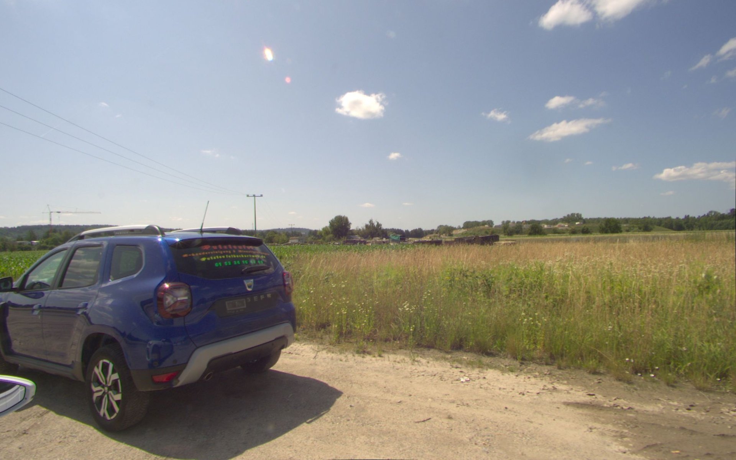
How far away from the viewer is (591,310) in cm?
515

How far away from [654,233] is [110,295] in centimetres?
6956

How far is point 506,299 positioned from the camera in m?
6.09

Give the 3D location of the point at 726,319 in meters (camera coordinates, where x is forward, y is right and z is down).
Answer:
(4.23, 4.03, 0.90)

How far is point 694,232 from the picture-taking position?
79.1ft

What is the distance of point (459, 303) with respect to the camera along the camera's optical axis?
6716 mm

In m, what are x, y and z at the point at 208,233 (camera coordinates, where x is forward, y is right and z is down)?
(3.98, -1.69, -0.03)

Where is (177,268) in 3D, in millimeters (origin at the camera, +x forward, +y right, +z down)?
(3038, -1543, 248)

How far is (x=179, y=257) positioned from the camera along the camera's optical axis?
317 cm

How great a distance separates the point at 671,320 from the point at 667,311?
281 mm

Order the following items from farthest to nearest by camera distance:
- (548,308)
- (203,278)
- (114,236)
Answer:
1. (548,308)
2. (114,236)
3. (203,278)

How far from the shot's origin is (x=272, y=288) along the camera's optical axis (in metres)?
3.74

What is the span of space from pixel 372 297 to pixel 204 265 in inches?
146

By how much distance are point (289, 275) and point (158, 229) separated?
1.32 meters

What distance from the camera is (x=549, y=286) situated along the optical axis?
6.55m

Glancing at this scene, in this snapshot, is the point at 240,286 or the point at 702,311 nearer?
the point at 240,286

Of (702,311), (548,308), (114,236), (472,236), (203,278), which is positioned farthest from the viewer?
(472,236)

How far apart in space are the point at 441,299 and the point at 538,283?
5.88 feet

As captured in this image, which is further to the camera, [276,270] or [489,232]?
[489,232]

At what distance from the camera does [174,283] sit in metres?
3.01

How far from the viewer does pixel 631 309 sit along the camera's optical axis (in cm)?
484

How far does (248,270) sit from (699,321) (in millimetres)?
5547

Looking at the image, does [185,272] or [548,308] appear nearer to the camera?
[185,272]
